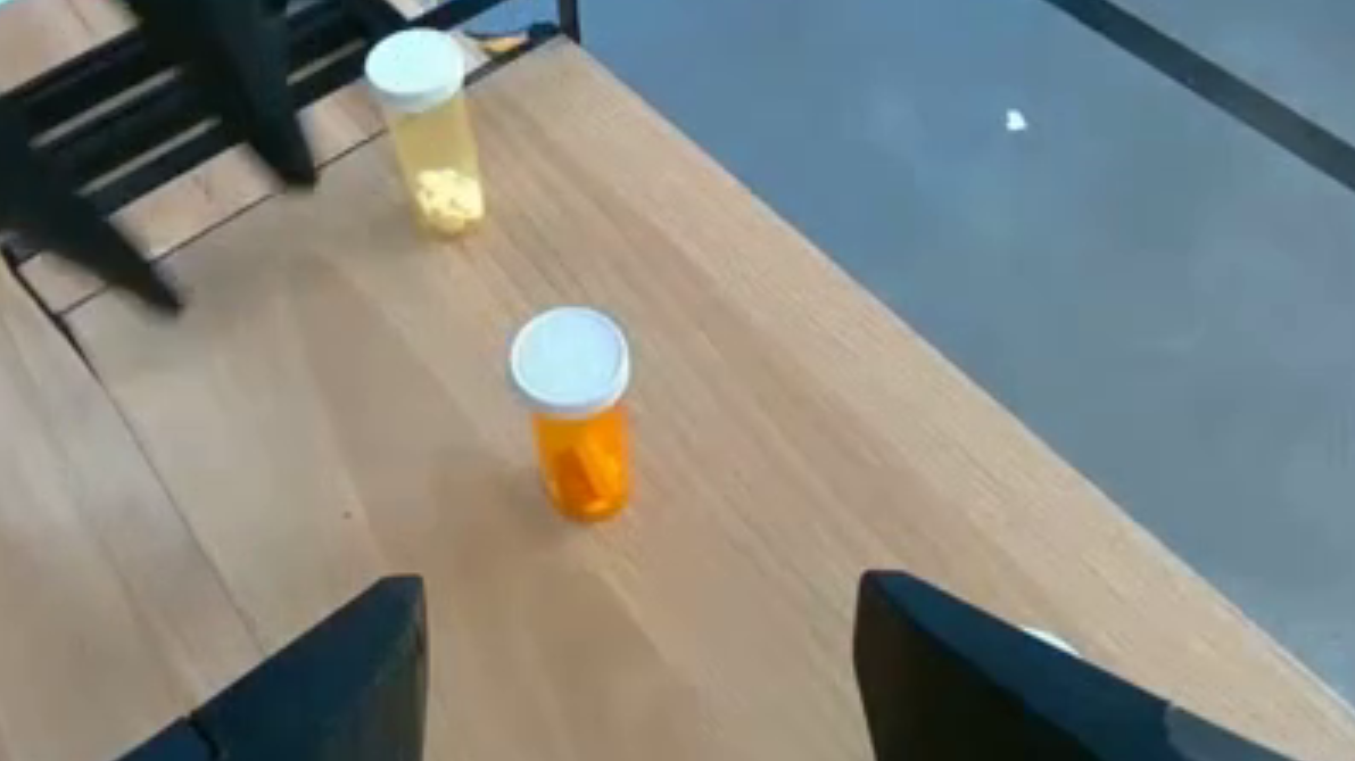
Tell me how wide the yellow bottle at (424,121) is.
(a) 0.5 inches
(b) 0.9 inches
(b) 0.9 inches
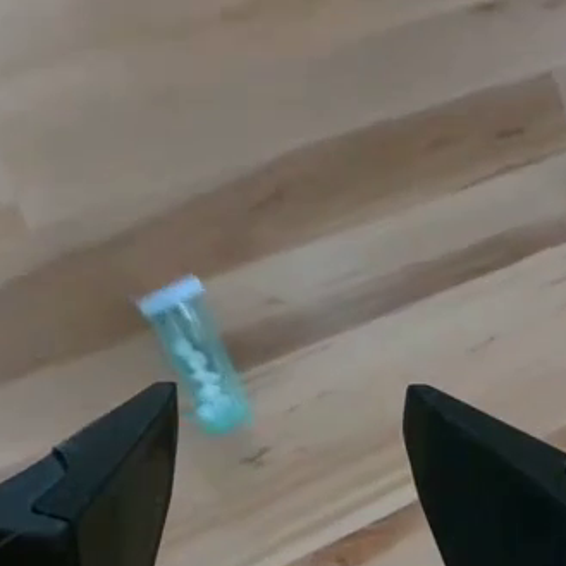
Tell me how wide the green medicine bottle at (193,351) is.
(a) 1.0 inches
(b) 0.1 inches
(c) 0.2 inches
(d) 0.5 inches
(a) 1.0 inches
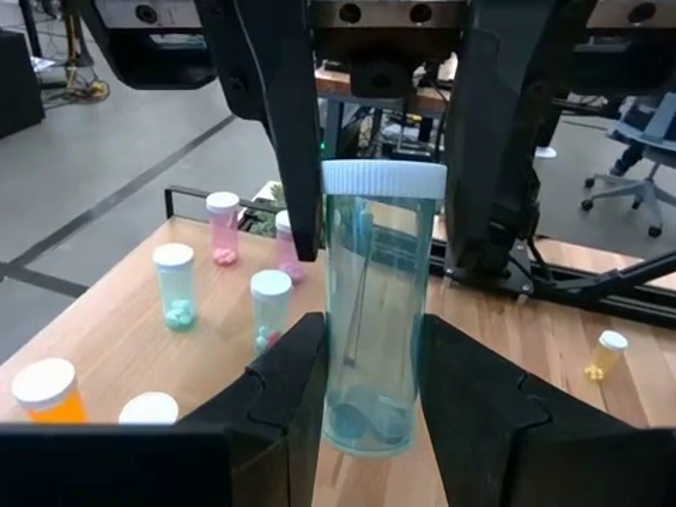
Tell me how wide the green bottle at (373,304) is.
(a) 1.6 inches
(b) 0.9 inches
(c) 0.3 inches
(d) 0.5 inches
(b) 0.9 inches
